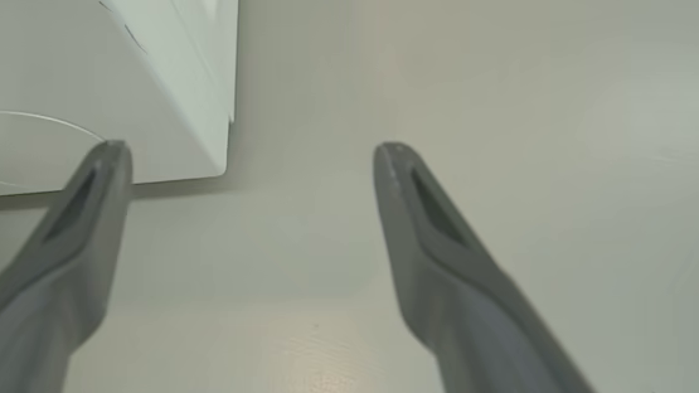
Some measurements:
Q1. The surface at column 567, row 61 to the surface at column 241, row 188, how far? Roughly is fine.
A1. 24 cm

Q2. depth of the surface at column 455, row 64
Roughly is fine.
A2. 45 cm

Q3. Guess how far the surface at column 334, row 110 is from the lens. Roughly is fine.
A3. 44 cm

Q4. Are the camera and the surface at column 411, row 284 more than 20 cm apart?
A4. no

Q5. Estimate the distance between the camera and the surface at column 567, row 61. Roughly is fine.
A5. 44 cm

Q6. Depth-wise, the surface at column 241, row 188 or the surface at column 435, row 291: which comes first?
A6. the surface at column 435, row 291

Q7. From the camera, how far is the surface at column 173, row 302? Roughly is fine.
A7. 38 cm

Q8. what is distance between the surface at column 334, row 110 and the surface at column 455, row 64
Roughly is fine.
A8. 9 cm

